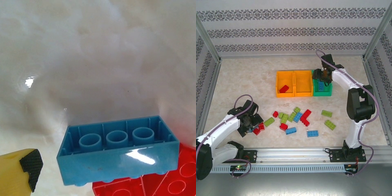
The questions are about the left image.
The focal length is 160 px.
Input: up or down, tool frame, gripper line to the upturned blue brick @ (118, 153), how far
Measure in cm. Return JSON. Positive means up.
Output: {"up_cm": 1.0}
Input: For this image, determine the depth of the upturned blue brick @ (118, 153). Measure in cm. Return JSON.
Output: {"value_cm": 8.3}
